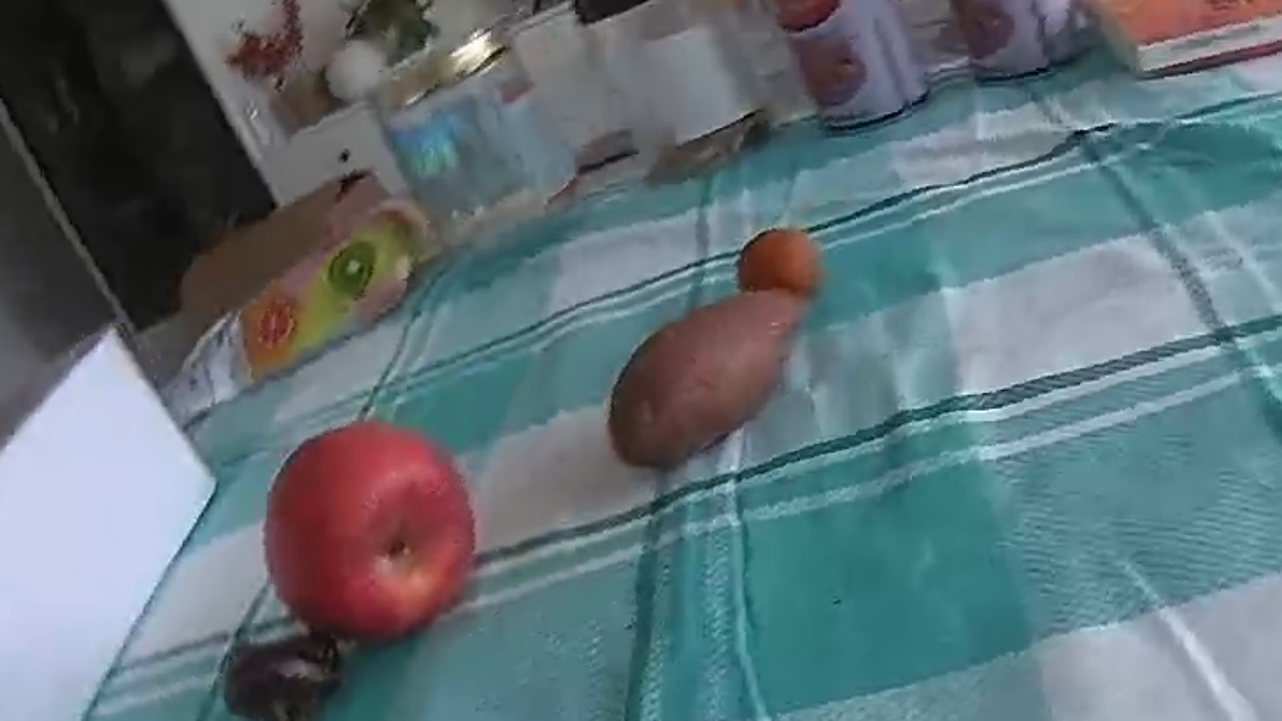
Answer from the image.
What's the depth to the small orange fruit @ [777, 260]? 39.4 centimetres.
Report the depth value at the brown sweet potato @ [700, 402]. 32.4 centimetres.
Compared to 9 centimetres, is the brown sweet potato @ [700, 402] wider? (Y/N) N.
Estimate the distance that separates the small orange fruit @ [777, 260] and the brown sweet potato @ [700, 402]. 9.6 centimetres.
